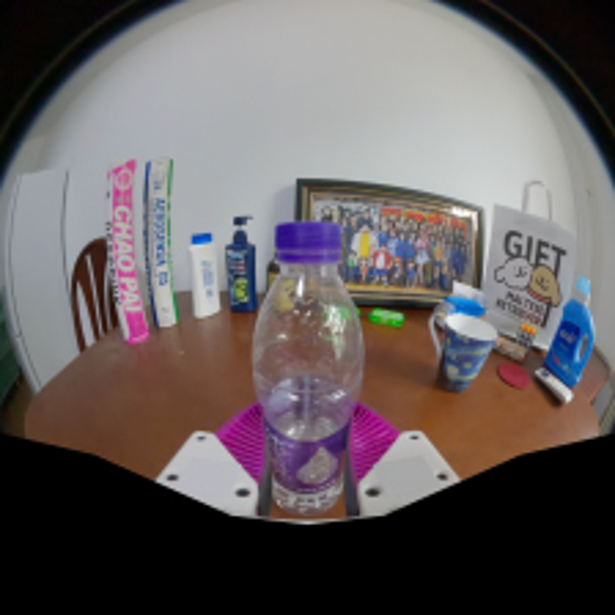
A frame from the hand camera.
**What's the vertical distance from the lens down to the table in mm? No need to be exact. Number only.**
236

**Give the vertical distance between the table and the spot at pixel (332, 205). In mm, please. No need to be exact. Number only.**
272

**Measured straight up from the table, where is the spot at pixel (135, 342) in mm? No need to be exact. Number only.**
0

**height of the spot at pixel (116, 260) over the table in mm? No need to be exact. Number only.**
181

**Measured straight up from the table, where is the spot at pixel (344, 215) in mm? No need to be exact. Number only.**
247

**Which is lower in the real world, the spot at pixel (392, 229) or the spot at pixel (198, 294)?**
spot at pixel (198, 294)

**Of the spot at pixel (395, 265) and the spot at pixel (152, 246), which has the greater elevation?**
spot at pixel (152, 246)

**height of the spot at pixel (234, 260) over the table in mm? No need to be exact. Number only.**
134

